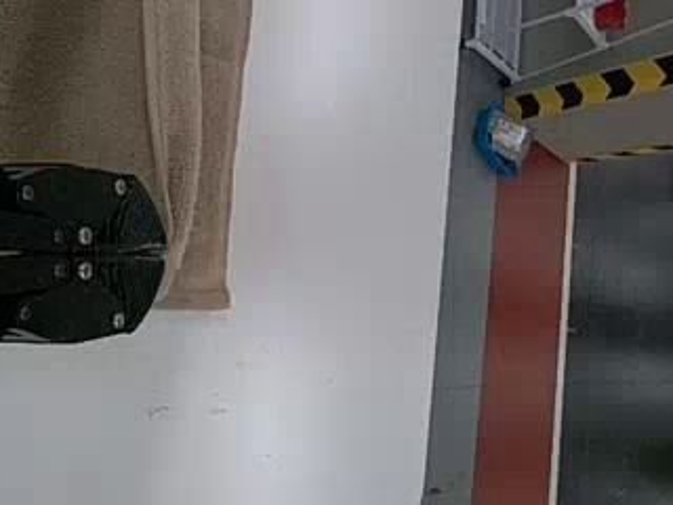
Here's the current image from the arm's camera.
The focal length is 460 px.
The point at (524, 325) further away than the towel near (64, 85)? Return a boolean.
true
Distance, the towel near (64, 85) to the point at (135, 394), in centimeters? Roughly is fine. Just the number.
20
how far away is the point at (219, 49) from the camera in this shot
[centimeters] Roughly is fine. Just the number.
35
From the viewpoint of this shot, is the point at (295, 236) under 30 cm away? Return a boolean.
false
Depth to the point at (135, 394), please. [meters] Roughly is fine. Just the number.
0.31
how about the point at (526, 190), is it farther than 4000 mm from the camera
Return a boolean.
false
